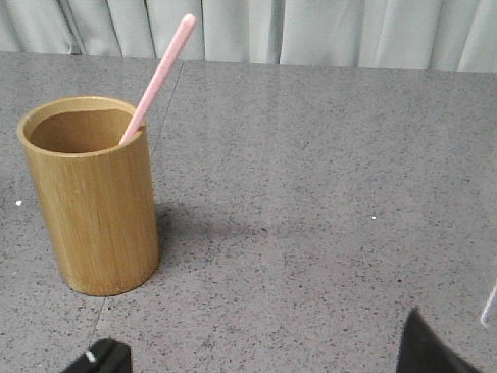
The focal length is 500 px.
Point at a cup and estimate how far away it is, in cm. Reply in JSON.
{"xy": [93, 183], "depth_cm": 32.6}
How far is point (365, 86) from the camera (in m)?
0.690
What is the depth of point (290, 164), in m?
0.546
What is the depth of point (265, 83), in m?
0.689
